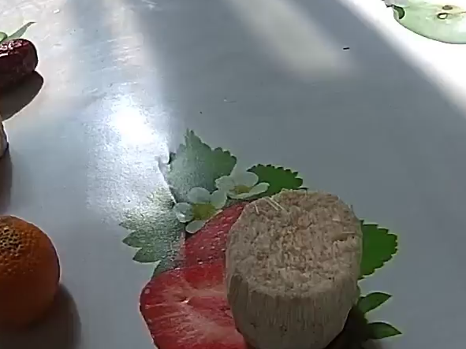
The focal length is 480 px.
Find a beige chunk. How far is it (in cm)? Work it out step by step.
Position in the image: (291, 272)
Opposite edges: (225, 270), (357, 277)
Span in the image = √((357 - 225)² + (277 - 270)²) = 132 px
Actual span ≈ 2.8 cm
Depth = focal length × actual span / span in the image = 480 × 2.8 / 132 = 10.2 cm
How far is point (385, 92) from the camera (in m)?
0.18
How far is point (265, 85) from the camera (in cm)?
18.5
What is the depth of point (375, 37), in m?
0.21
